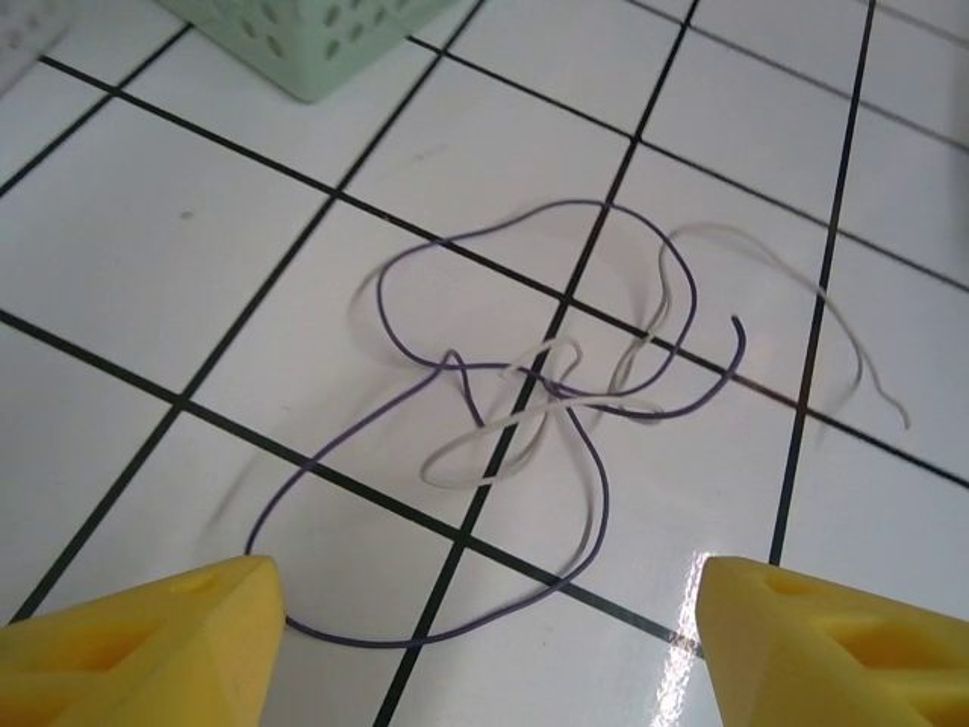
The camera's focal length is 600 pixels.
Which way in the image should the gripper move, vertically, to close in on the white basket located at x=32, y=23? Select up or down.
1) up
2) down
1
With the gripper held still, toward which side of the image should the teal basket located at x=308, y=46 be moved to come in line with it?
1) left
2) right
2
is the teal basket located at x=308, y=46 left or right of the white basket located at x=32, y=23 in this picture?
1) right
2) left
1
